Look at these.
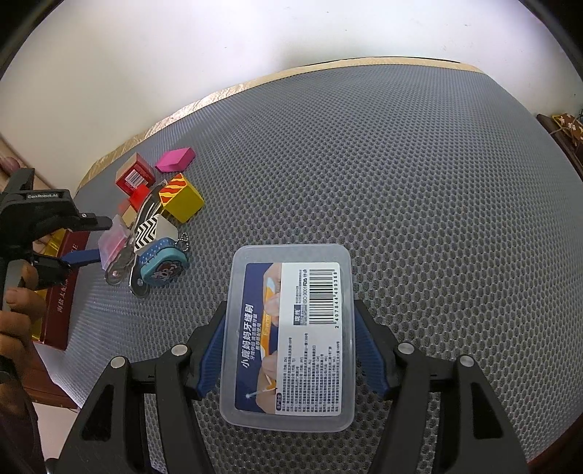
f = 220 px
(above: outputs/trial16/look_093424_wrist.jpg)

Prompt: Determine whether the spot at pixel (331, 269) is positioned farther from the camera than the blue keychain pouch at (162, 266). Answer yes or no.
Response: no

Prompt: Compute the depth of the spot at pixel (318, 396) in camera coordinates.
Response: In camera coordinates, the spot at pixel (318, 396) has a depth of 85 mm.

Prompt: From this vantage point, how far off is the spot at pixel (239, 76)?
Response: Looking through the camera, the spot at pixel (239, 76) is about 401 mm away.

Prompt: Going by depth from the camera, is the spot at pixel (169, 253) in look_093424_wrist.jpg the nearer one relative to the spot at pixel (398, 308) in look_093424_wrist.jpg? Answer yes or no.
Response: no

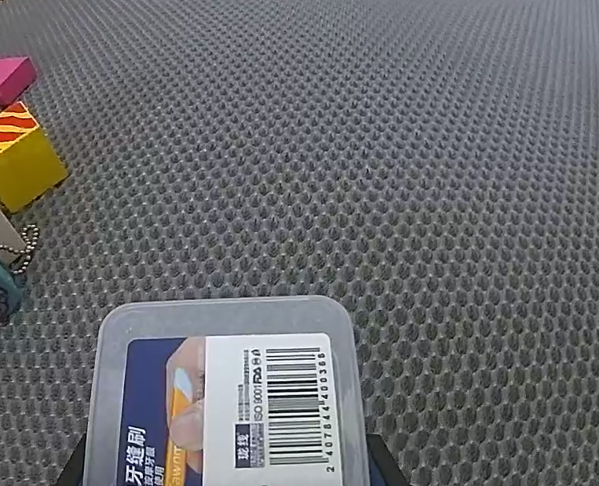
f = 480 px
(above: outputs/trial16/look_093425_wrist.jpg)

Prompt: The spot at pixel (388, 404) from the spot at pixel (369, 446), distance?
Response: The distance of the spot at pixel (388, 404) from the spot at pixel (369, 446) is about 46 mm.

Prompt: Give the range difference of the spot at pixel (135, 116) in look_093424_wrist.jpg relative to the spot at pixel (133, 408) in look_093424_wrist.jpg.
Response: The spot at pixel (135, 116) in look_093424_wrist.jpg sits deeper in the scene than the spot at pixel (133, 408) in look_093424_wrist.jpg, by 373 mm.

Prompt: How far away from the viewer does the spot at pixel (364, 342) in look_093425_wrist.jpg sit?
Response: The photo places the spot at pixel (364, 342) in look_093425_wrist.jpg at a depth of 160 mm.

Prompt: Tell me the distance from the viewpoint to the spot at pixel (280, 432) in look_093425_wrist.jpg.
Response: The spot at pixel (280, 432) in look_093425_wrist.jpg lies at roughly 96 mm from the camera.

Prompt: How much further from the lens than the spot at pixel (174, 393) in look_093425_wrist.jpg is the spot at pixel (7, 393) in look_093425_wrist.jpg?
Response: Compared with the spot at pixel (174, 393) in look_093425_wrist.jpg, the spot at pixel (7, 393) in look_093425_wrist.jpg is farther from the lens by 51 mm.

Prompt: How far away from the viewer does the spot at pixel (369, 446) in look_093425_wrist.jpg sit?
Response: The spot at pixel (369, 446) in look_093425_wrist.jpg lies at roughly 102 mm from the camera.

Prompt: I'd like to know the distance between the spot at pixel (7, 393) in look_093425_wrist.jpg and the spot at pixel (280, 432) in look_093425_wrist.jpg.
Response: Measured in 3D, the distance from the spot at pixel (7, 393) in look_093425_wrist.jpg to the spot at pixel (280, 432) in look_093425_wrist.jpg is 120 mm.

